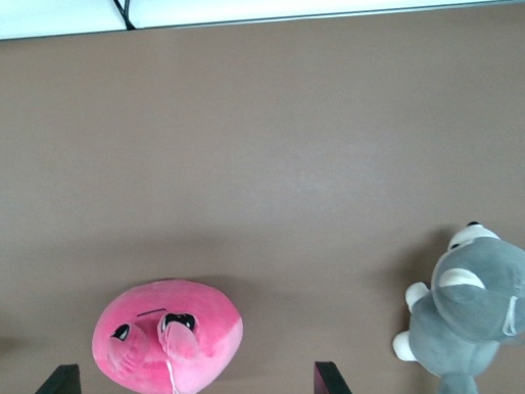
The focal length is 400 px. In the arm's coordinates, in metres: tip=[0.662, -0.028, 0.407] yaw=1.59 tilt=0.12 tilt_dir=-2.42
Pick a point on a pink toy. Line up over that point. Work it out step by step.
Pink toy: at (168, 336)
Going straight down, the gripper lands at: (236, 260)
Offset right in the image ≈ -0.063 m
Offset up in the image ≈ -0.056 m
Image right, in the arm's axes = (cos(yaw), sin(yaw)) = (cos(1.59), sin(1.59)) = (-0.019, 1.000)
Image up, in the arm's axes = (-sin(yaw), cos(yaw)) = (-1.000, -0.019)
Move = offset right × image right + offset up × image up = -0.063 × (-0.019, 1.000) + (-0.056) × (-1.000, -0.019) = (0.057, -0.062) m
New position = tip + move = (0.662, -0.028) + (0.057, -0.062) = (0.719, -0.090) m
Length of the move = √(0.057² + (-0.062)²) = 0.084 m
Lined up to begin with (within 0.02 m)? 0.084 ≥ 0.02, so no
